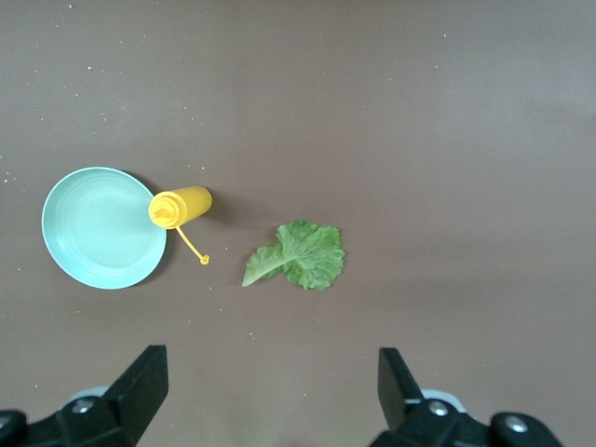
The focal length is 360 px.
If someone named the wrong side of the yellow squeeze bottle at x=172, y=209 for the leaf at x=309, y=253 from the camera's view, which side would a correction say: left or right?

right

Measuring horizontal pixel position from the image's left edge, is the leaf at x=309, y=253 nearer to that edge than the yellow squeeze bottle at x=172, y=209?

no

